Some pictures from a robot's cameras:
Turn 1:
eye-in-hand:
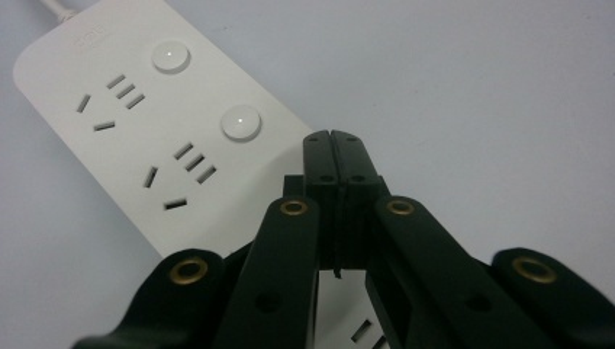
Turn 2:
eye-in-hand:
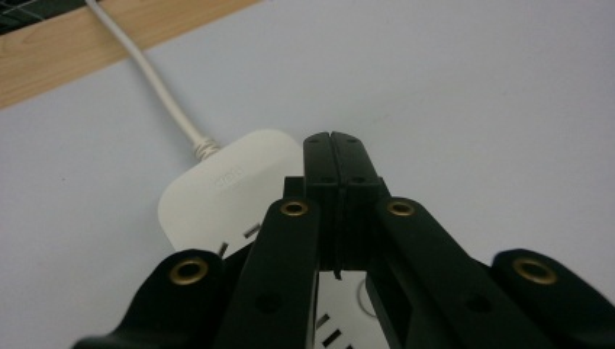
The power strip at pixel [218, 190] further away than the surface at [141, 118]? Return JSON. {"estimate": false}
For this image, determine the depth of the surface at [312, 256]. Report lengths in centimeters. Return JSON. {"estimate_cm": 6.1}
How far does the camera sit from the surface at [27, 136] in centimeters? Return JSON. {"estimate_cm": 18.1}
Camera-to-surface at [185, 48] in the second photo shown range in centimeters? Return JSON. {"estimate_cm": 21.2}
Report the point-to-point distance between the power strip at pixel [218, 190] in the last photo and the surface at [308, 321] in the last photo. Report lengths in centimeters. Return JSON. {"estimate_cm": 9.5}
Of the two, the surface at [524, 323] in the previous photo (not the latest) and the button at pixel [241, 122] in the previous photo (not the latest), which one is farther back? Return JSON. {"estimate": "button at pixel [241, 122] in the previous photo (not the latest)"}
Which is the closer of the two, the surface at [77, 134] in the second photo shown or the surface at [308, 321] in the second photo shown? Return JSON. {"estimate": "surface at [308, 321] in the second photo shown"}
